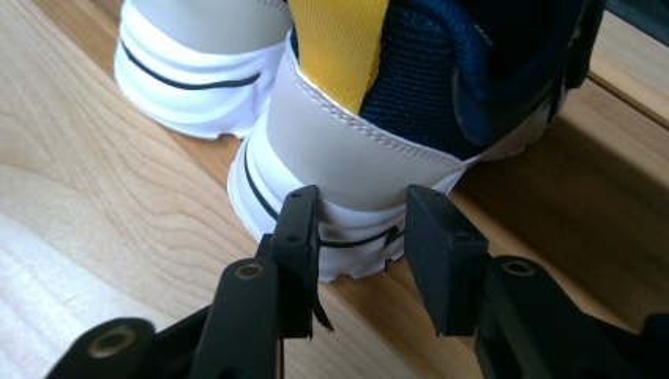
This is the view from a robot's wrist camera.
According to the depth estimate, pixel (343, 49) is 8.5 cm from the camera.
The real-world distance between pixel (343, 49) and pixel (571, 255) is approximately 15.5 cm.
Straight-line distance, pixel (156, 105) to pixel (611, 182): 23.4 cm.
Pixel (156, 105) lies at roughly 14.1 cm from the camera.
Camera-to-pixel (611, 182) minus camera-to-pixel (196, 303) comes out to 5.0 cm.
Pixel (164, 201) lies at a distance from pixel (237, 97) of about 5.8 cm.
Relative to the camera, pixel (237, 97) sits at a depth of 14.5 cm.
